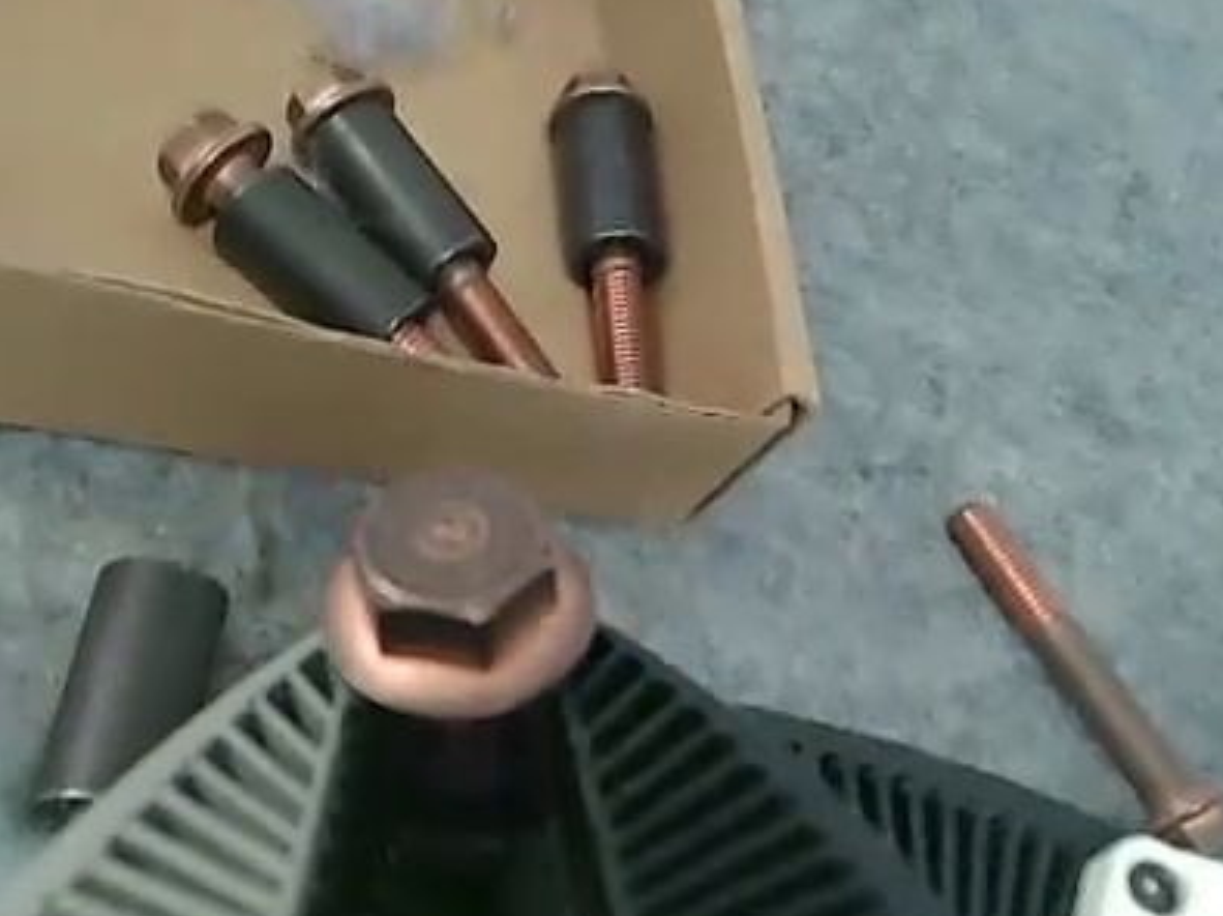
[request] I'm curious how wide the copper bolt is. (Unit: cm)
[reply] 2.0 cm
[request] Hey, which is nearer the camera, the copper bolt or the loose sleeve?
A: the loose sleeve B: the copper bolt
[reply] B: the copper bolt
